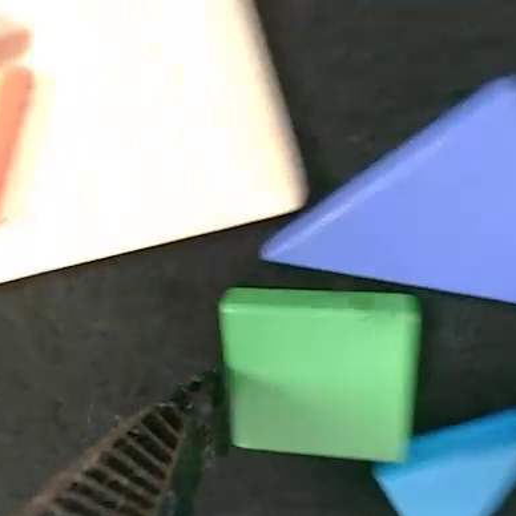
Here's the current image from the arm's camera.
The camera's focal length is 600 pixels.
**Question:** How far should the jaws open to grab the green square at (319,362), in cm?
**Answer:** Maybe 3.8 cm.

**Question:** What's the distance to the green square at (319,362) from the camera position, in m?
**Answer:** Maybe 0.121 m.

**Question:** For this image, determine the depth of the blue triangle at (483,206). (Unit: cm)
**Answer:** 10.4 cm or so.

